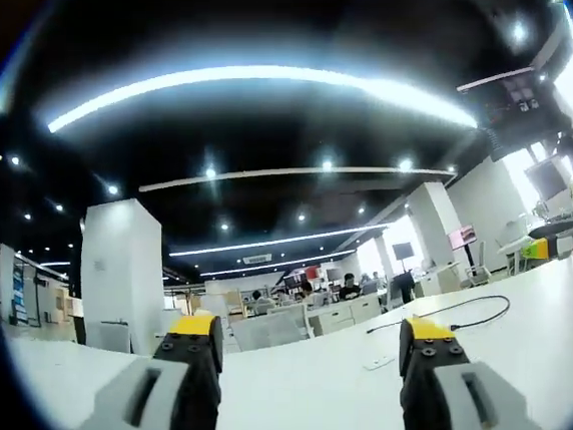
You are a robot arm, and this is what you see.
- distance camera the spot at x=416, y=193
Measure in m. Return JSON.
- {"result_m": 4.06}
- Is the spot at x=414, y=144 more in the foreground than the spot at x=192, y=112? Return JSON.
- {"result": false}
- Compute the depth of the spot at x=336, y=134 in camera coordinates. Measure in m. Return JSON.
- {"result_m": 2.68}
